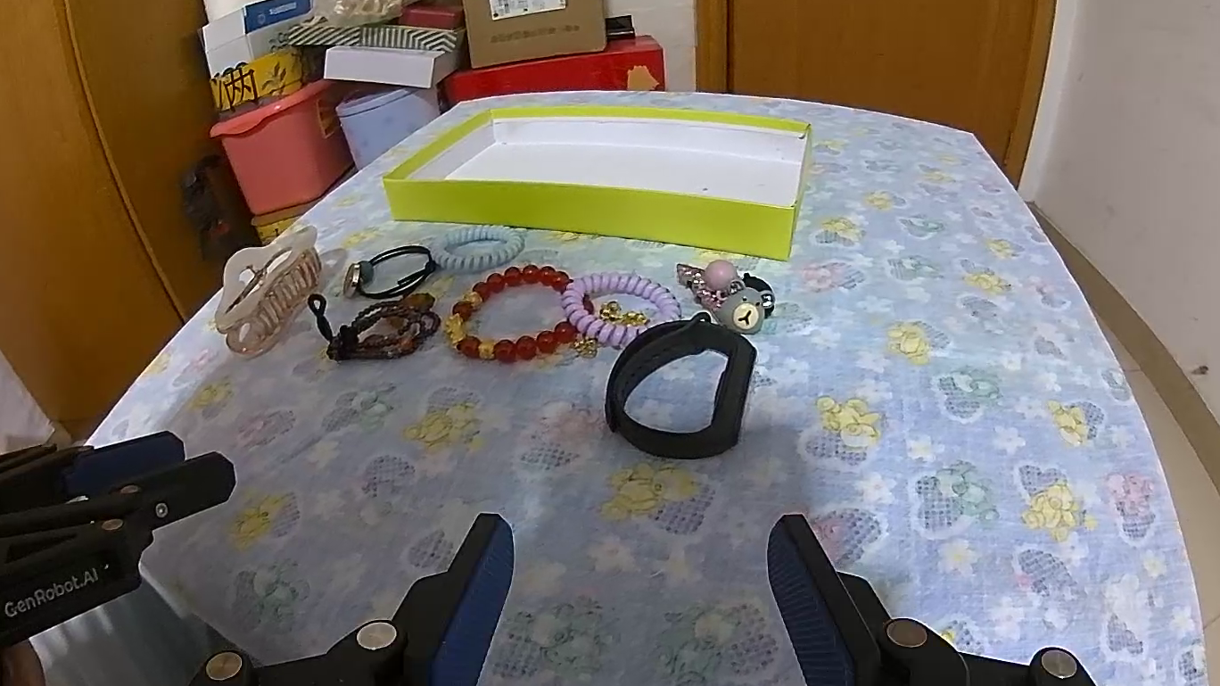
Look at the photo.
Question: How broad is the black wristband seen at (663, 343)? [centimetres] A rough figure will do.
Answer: 5

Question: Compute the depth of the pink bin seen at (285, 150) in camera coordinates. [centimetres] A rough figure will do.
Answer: 76

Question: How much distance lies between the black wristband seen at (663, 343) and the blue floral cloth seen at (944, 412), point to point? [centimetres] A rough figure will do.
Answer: 12

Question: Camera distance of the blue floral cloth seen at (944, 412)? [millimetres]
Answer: 206

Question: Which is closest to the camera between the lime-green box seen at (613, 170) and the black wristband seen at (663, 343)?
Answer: black wristband

